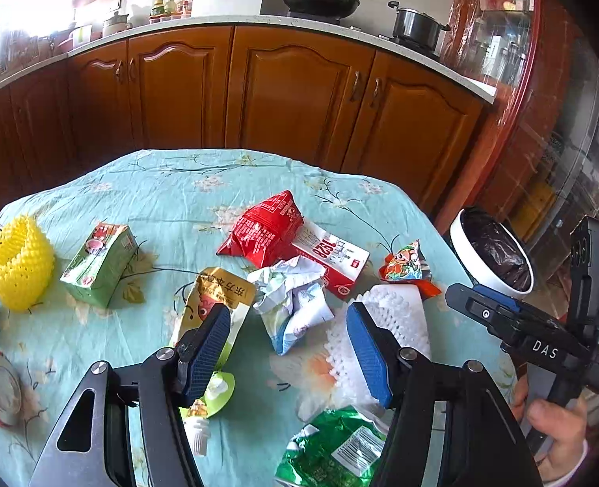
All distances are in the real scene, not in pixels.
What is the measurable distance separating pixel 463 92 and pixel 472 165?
30.4cm

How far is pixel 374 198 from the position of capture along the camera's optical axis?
0.382 metres

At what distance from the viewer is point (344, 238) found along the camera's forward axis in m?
0.300

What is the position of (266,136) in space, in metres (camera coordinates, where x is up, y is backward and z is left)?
(0.394, -0.827, 0.119)

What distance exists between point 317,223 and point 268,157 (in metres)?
0.303

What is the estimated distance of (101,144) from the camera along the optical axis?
82.1 centimetres

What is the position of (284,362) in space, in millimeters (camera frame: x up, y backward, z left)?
(-97, -181, 11)

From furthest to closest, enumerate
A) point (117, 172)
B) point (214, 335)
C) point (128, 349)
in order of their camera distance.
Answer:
point (117, 172)
point (128, 349)
point (214, 335)

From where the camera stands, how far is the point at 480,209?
0.375 meters

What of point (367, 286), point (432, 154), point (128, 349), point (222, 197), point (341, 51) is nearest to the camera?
point (128, 349)

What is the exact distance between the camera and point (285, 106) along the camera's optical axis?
743 mm

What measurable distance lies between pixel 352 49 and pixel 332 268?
735 mm

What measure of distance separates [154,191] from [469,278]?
18.70 inches

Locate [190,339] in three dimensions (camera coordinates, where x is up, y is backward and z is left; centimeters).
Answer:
(-3.7, -8.1, 4.1)

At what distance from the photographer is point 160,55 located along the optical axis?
0.582 m

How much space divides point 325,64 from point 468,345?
80.6 cm

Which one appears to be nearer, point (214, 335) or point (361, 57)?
point (214, 335)

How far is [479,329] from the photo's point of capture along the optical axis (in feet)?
0.766

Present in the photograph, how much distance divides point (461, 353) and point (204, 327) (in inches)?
10.45

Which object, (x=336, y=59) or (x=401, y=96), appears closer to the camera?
(x=336, y=59)

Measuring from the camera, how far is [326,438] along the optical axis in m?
0.124

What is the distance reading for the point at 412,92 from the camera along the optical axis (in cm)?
64.5

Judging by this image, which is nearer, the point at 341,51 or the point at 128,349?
the point at 128,349
